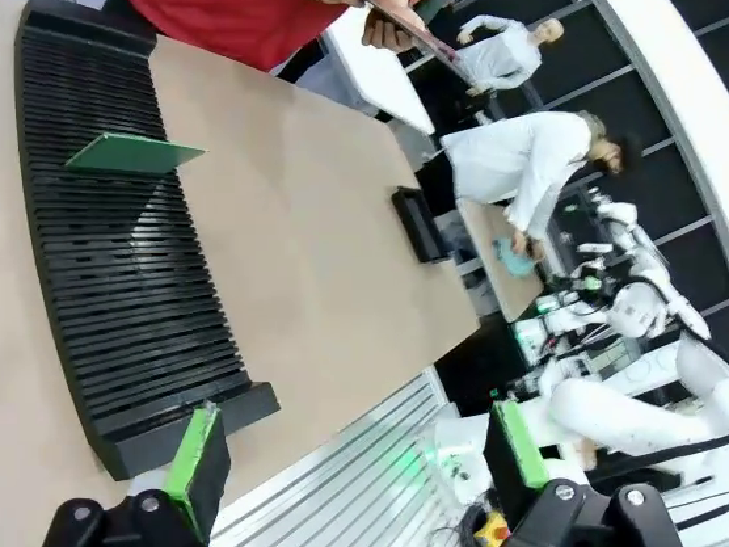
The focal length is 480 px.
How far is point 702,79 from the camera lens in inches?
139.37

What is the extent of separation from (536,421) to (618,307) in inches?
14.32

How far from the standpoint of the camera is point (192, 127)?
0.562 meters

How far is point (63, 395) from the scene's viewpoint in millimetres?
295

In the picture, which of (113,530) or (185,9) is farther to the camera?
(185,9)

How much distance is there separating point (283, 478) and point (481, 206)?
1948mm

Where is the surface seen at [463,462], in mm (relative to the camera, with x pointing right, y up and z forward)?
(224, -424, 997)

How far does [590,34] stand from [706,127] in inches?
59.92

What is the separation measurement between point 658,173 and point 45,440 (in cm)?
514.0

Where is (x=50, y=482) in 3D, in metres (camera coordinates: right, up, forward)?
(-0.221, -0.146, 0.260)

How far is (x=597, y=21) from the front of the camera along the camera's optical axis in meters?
4.061

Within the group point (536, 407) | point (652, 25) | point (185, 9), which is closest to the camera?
point (185, 9)

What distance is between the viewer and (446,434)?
1.021 meters

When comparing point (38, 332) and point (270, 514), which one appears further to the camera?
point (270, 514)

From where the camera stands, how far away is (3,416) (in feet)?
0.807

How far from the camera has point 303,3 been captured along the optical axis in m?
0.720

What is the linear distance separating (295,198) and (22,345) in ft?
1.558

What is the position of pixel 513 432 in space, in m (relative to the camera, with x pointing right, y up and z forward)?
(0.040, -0.043, 0.119)

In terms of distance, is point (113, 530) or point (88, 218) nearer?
point (113, 530)

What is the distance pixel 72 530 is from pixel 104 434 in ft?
0.862

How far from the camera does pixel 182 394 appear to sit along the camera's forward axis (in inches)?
14.72

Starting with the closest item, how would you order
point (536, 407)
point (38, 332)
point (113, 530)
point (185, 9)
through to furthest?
point (113, 530)
point (38, 332)
point (185, 9)
point (536, 407)

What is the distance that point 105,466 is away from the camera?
0.958 ft
